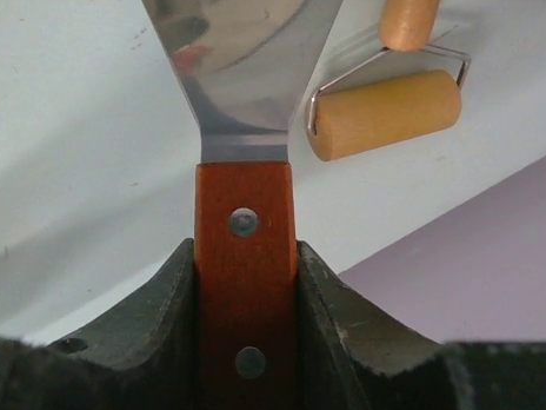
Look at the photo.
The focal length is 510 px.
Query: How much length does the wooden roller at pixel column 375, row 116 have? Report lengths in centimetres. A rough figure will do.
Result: roughly 10 centimeters
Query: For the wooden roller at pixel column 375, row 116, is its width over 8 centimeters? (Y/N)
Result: N
